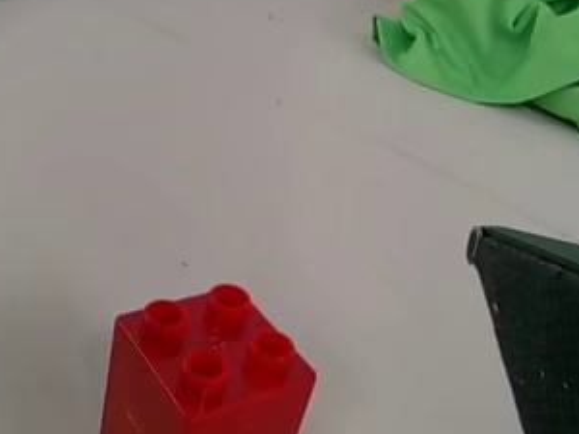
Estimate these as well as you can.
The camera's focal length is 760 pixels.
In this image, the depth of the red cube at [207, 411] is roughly 14.2 centimetres.
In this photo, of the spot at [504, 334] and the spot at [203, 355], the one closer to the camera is the spot at [504, 334].
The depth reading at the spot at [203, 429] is 14.3 centimetres.
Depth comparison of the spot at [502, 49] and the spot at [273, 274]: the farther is the spot at [502, 49].
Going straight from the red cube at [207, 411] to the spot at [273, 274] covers 10.6 centimetres.
